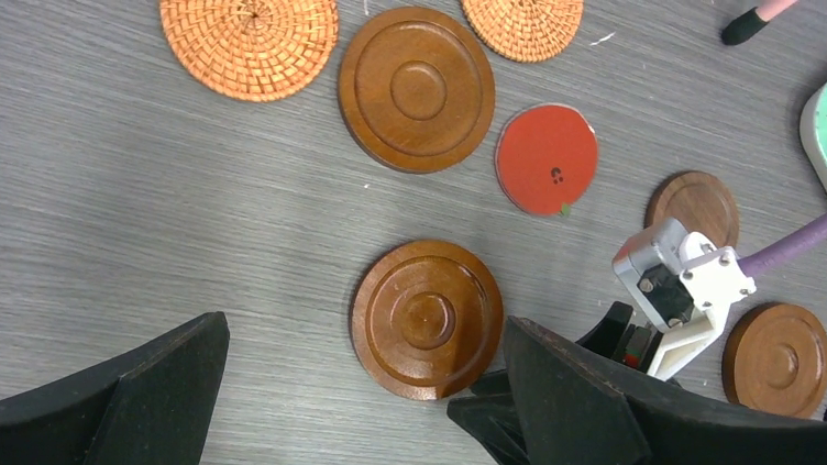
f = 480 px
How far off is the grooved brown coaster seen at (692,198) from the hand's fingertips? Reply in plain English. From the fingertips, the distance to the grooved brown coaster seen at (692,198) comes to 354 mm.
side-to-side offset of the thicker brown disc seen at (779,354) from fingertips
Reply in plain English. The lateral offset of the thicker brown disc seen at (779,354) from the gripper fingertips is 355 mm right.
Fingertips to the woven rattan coaster seen at (251,44), what's the distance? Reply in plain English. From the fingertips, the distance to the woven rattan coaster seen at (251,44) comes to 223 mm.
Estimate how far from the lens the thicker brown disc seen at (779,354) is. Reply in plain English. From the look of it, the thicker brown disc seen at (779,354) is 406 mm from the camera.
